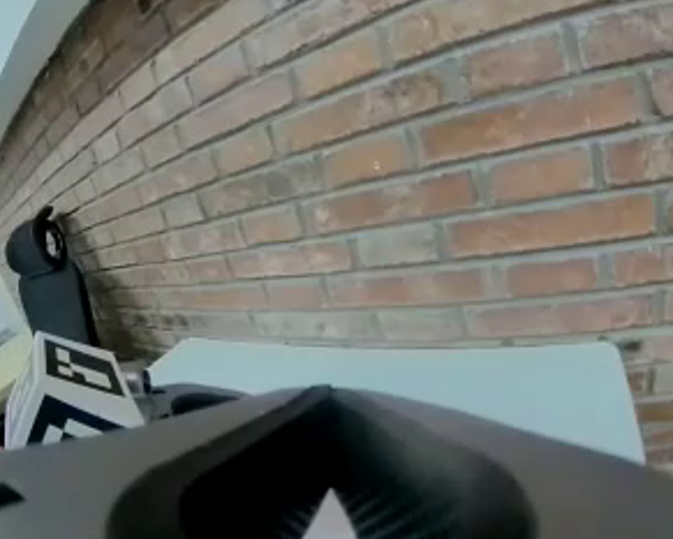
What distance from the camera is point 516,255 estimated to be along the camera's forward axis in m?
0.36

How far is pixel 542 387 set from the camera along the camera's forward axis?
13.77 inches

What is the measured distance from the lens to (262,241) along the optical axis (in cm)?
52.8

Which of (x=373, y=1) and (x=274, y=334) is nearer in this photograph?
(x=373, y=1)

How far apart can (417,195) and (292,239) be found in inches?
7.76

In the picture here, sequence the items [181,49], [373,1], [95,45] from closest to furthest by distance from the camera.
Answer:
[373,1]
[181,49]
[95,45]

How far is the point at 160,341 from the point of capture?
0.85 metres

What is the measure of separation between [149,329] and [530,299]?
34.11 inches

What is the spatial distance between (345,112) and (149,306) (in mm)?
687

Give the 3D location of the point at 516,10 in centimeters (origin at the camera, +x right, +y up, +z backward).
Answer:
(16.9, 23.7, -24.8)

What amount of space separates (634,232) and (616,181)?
0.06 m

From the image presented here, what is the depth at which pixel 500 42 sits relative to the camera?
270 mm

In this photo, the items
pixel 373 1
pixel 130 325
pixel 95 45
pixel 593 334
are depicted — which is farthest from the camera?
pixel 130 325

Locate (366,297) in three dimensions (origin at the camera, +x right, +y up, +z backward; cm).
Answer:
(4.2, -3.9, -48.8)

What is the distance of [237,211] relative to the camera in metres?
0.52

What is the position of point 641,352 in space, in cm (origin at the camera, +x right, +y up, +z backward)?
(36.9, -11.3, -34.4)

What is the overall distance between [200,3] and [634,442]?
70.4 cm

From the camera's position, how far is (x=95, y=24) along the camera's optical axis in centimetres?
47.6

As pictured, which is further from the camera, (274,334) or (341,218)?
(274,334)

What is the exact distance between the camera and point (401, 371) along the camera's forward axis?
46.5 cm

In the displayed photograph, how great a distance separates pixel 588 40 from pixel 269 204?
43.1cm

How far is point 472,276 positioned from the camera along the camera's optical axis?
40.1 cm

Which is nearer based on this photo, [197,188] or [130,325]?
[197,188]
